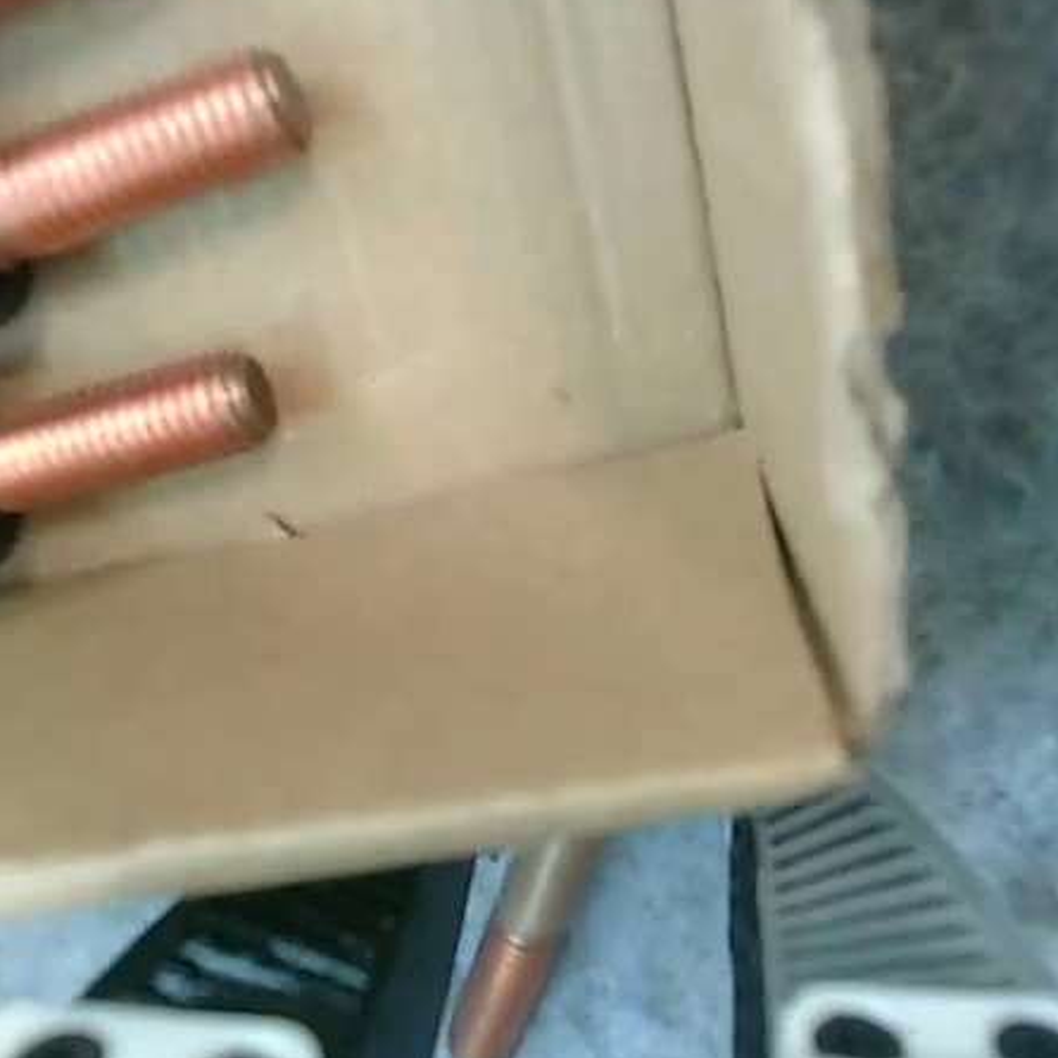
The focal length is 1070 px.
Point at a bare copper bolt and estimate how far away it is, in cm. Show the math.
Position in the image: (505, 968)
Edge pixels: (485, 934), (555, 964)
Size in pixels = √((555 − 485)² + (964 − 934)²) = 76 px
Real size ≈ 1.0 cm
Depth = focal length × real size / size in pixels = 1070 × 1.0 / 76 = 14.1 cm
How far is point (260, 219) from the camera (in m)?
0.117
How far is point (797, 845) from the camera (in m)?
0.095
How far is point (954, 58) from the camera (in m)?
0.103
